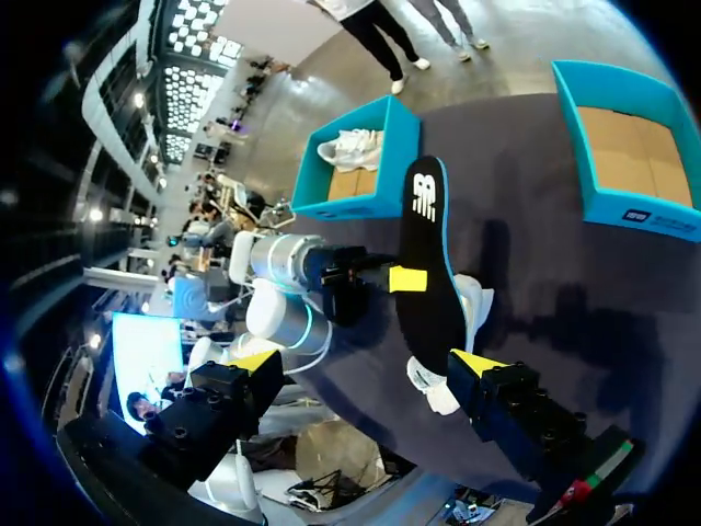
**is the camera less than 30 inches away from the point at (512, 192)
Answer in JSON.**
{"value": true}

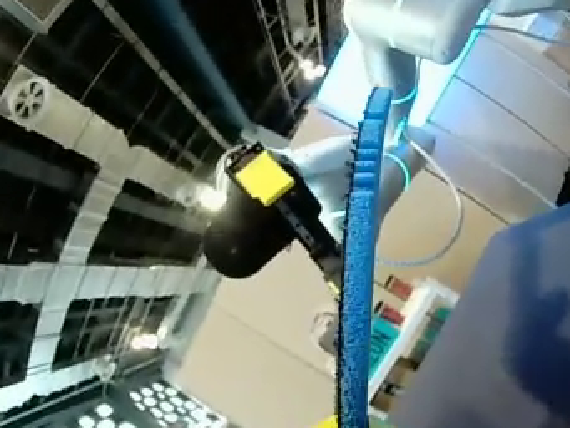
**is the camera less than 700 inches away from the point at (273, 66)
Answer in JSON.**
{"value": true}

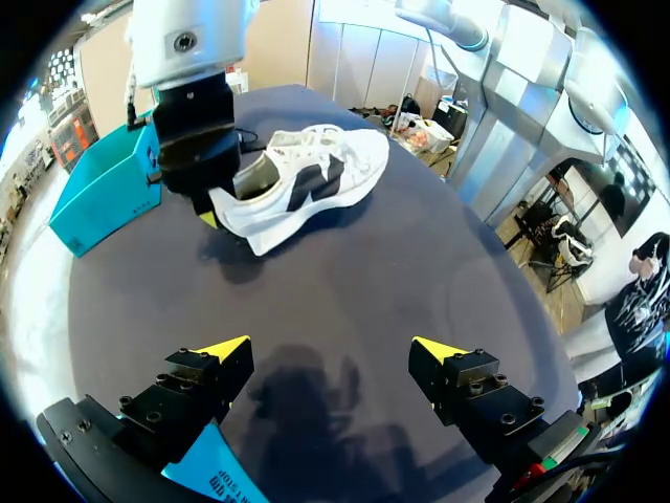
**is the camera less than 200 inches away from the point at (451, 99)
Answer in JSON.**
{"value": true}

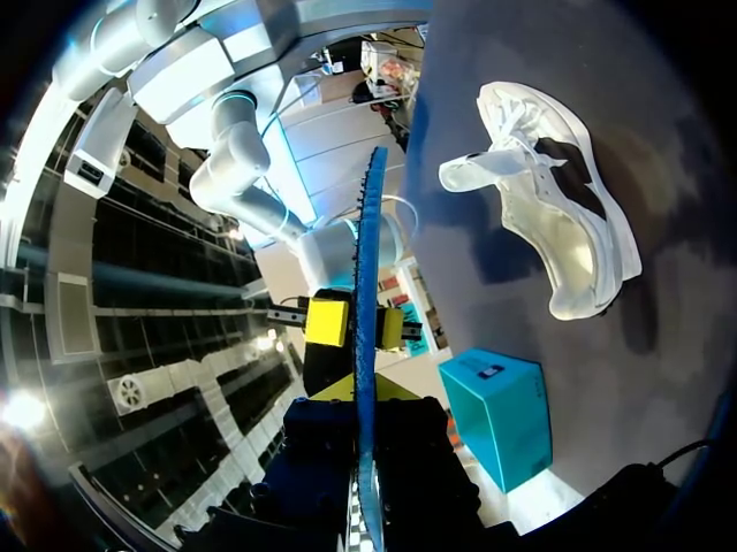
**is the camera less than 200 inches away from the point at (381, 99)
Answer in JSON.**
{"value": true}

